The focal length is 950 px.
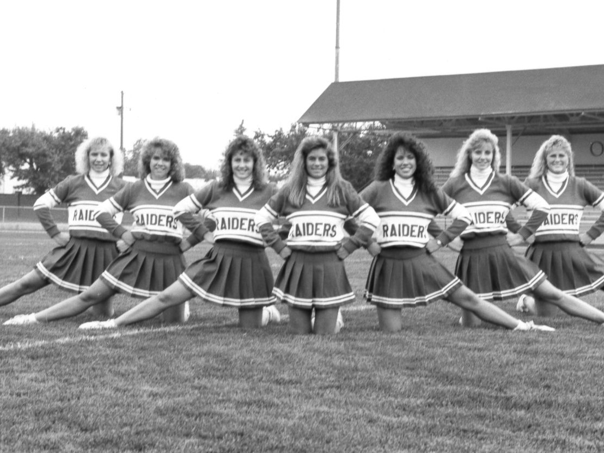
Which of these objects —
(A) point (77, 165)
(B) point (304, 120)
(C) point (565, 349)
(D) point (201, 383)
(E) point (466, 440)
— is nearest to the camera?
(E) point (466, 440)

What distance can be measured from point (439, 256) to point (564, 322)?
36.9ft

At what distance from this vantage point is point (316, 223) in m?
6.55

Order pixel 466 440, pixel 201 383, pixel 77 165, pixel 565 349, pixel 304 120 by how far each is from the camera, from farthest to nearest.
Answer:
1. pixel 304 120
2. pixel 77 165
3. pixel 565 349
4. pixel 201 383
5. pixel 466 440

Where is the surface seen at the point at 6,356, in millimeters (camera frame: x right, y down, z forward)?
(-1742, 768, 5625)

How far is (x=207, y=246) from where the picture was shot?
2146 cm

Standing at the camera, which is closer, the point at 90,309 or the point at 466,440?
the point at 466,440

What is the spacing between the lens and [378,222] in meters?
6.53

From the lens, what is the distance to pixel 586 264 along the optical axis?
7.75m

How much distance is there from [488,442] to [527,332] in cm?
303

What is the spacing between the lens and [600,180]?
34.9m

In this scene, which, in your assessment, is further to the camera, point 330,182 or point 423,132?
point 423,132

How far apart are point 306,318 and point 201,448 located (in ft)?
10.2

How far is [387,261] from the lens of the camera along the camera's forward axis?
6.83m

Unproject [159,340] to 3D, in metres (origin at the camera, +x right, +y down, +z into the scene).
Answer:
(-0.95, 0.76, 6.32)

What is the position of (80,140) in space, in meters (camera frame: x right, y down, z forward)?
(-13.68, -5.34, 59.03)

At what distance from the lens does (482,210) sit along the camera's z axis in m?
7.14

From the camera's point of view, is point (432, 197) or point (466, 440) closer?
point (466, 440)

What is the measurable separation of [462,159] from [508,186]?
42 cm

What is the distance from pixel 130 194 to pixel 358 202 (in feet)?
5.89

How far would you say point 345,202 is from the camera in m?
6.61

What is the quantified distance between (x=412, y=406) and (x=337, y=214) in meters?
2.37

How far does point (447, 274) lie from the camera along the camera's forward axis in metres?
6.80
